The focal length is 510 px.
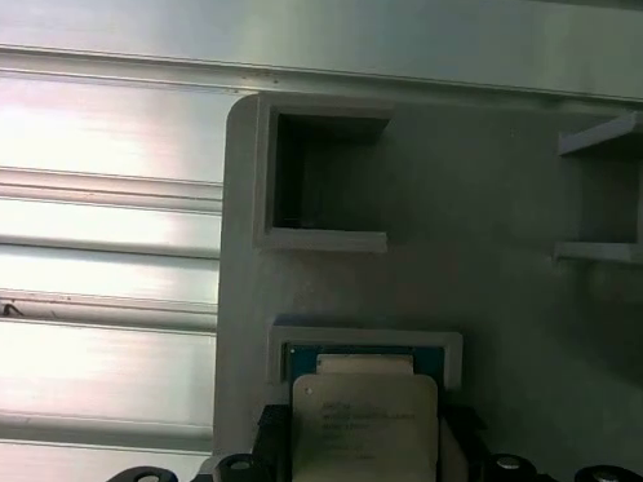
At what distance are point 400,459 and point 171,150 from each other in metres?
0.118

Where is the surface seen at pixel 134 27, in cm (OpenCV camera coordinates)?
(-6.0, -6.9, 16.5)

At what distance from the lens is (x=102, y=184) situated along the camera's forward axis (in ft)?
0.547

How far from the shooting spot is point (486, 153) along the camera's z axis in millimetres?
160

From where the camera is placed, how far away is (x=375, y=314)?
0.161 m

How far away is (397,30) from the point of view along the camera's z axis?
165 mm

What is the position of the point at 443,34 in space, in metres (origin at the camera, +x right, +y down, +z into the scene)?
(0.040, -0.068, 0.165)

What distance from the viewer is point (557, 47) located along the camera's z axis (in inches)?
6.52

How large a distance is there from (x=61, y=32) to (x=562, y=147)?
0.165m

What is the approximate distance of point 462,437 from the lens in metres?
0.130

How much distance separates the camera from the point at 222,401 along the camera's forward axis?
16.2cm

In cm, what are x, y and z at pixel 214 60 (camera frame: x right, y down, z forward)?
(-3.4, -5.9, 16.5)

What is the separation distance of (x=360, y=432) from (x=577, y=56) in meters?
0.139

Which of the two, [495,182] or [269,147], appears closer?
[269,147]

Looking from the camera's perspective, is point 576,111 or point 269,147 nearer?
point 269,147

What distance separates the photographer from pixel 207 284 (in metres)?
0.167

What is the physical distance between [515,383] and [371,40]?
0.394ft

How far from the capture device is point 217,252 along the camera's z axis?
0.167 metres

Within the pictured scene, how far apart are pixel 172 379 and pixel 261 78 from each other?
0.102 meters

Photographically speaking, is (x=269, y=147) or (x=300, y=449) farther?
(x=300, y=449)

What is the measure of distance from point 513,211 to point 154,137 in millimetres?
117
